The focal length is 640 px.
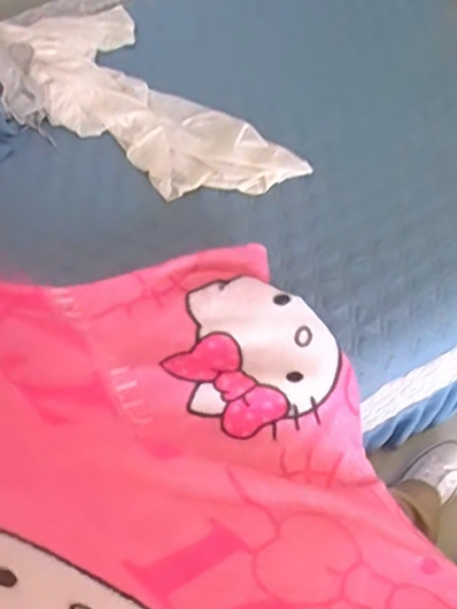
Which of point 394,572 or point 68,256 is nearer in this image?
point 394,572

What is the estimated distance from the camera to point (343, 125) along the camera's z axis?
1.089 metres

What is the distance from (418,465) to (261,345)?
47.6 centimetres

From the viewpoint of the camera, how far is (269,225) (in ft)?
3.112

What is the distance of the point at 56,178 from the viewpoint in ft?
3.304

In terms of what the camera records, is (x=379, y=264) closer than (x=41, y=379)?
No

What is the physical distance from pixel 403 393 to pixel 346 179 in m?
0.334

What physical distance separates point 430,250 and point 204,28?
0.610 metres

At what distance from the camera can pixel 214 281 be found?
823mm

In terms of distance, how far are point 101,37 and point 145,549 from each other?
0.944 meters

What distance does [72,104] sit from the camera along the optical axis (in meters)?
1.031

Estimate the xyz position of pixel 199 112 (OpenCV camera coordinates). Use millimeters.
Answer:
(-49, -309, 1079)

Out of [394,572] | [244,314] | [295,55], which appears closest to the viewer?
[394,572]

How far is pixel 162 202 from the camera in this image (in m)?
0.972

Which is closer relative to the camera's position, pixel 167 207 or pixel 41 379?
pixel 41 379

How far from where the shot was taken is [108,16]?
1.193 m

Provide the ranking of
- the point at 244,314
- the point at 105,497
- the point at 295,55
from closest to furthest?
the point at 105,497
the point at 244,314
the point at 295,55

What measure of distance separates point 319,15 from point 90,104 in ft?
1.606

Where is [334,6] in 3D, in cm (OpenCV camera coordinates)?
(19.3, -54.8, 127.0)

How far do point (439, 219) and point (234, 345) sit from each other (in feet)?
1.220

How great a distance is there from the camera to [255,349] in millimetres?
796

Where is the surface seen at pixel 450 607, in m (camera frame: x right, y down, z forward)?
(0.218, 0.297, 0.619)

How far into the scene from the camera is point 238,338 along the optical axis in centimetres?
80.0
